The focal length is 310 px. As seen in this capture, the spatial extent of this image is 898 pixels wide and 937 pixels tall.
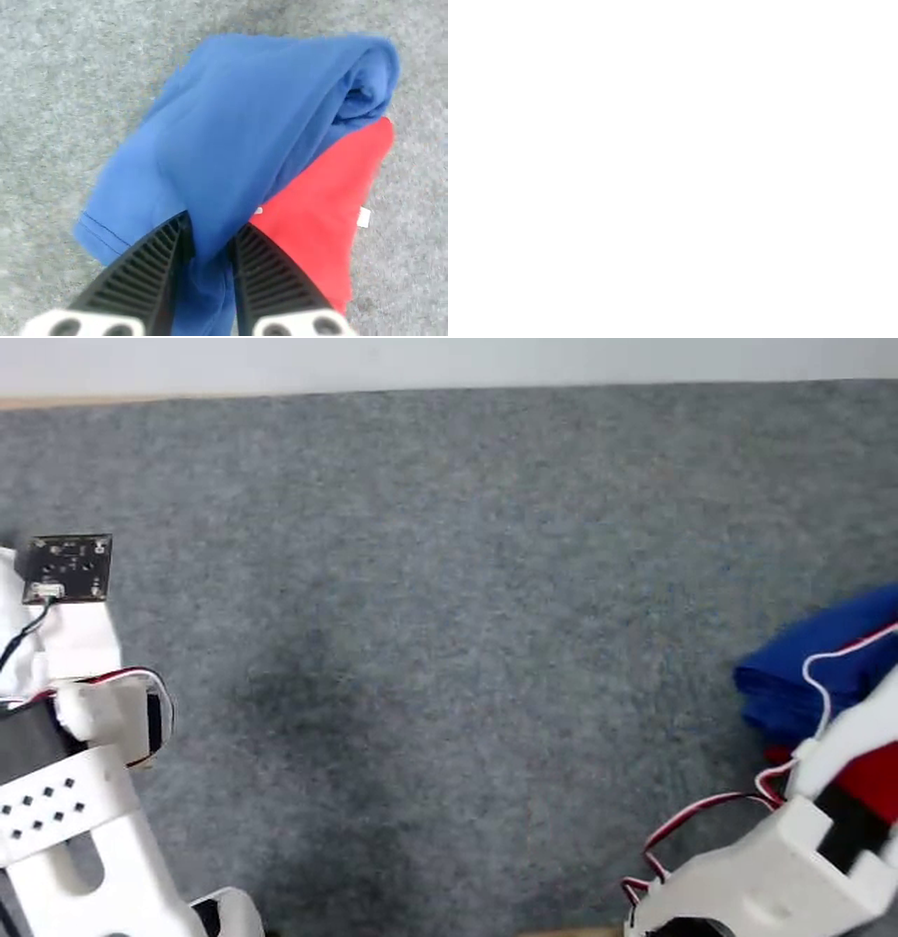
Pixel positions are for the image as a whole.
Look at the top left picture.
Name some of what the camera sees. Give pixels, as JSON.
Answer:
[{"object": "red shirt", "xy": [322, 203]}, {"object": "blue shirt", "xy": [245, 126]}]

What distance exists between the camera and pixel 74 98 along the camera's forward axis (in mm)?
242

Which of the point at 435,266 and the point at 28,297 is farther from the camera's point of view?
the point at 435,266

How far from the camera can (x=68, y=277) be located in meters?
0.242

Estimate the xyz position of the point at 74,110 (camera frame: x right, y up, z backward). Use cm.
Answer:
(-12.0, 4.4, -24.2)

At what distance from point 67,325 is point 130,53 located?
0.218 m

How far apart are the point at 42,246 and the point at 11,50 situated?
0.492 ft

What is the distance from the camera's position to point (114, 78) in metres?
0.245

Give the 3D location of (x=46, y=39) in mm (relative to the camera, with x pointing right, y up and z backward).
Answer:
(-140, 98, -240)

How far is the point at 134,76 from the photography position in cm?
24.6

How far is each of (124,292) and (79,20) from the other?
0.761 feet

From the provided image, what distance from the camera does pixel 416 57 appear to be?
0.871ft

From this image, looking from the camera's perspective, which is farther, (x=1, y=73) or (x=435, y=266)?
(x=435, y=266)

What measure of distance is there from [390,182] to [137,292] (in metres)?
0.241

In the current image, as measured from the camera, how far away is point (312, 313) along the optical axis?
77 millimetres

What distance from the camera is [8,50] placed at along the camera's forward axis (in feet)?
0.781

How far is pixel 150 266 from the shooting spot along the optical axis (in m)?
0.098
